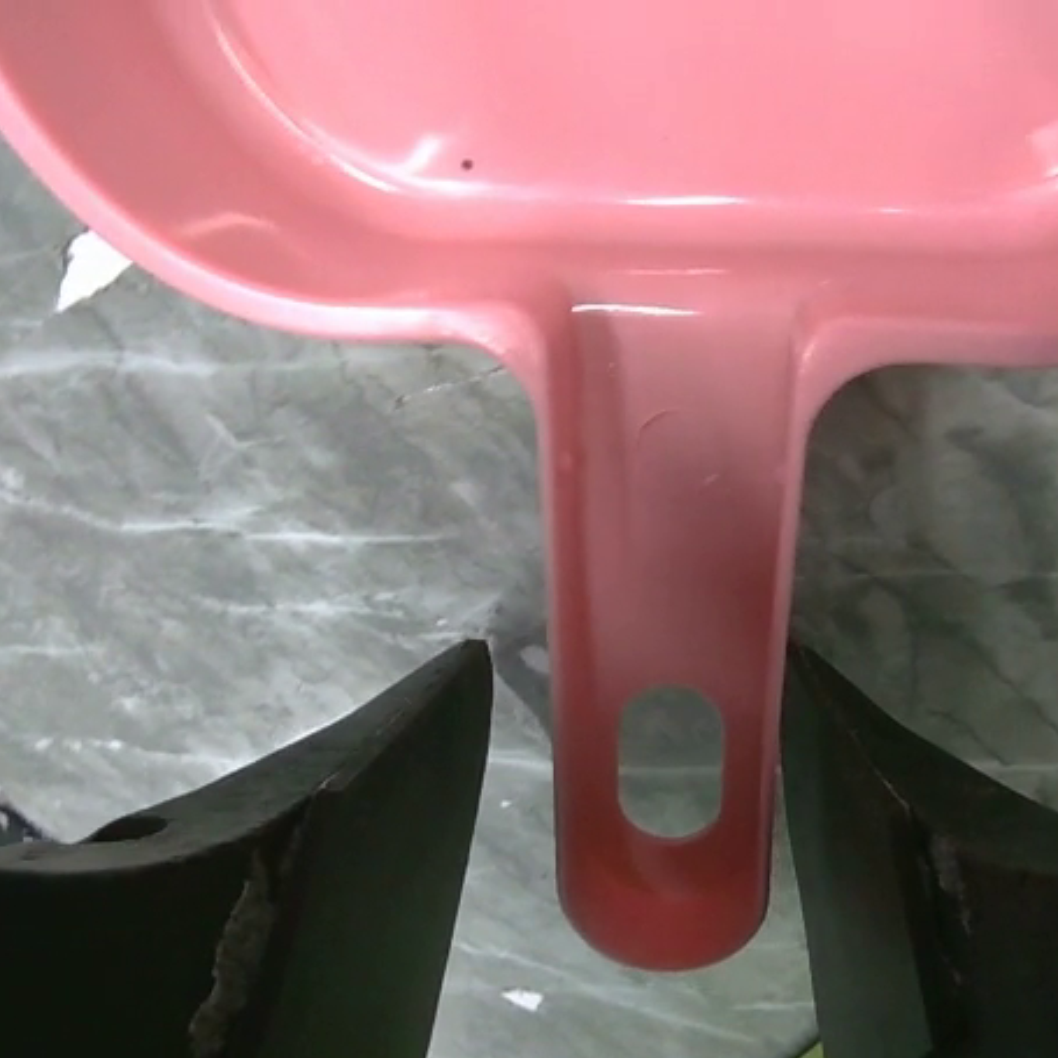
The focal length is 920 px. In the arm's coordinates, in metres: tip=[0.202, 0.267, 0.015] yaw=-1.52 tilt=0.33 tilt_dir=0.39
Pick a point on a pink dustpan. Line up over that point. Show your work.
Pink dustpan: pixel (696, 215)
Where the gripper would land: (631, 667)
Offset right in the image ~ 0.010 m
Offset up in the image ~ 0.070 m
Image right, in the arm's axes = (cos(yaw), sin(yaw)) = (cos(-1.52), sin(-1.52)) = (0.051, -0.999)
Image up, in the arm's axes = (-sin(yaw), cos(yaw)) = (0.999, 0.051)
Move = offset right * image right + offset up * image up = 0.010 * (0.051, -0.999) + 0.070 * (0.999, 0.051) = (0.070, -0.006) m
Goal = tip + move = (0.202, 0.267) + (0.070, -0.006) = (0.272, 0.261) m
Length of the move = sqrt(0.070**2 + (-0.006)**2) = 0.070 m
Lined up before moving (within 0.02 m)? 0.070 >= 0.02, so no
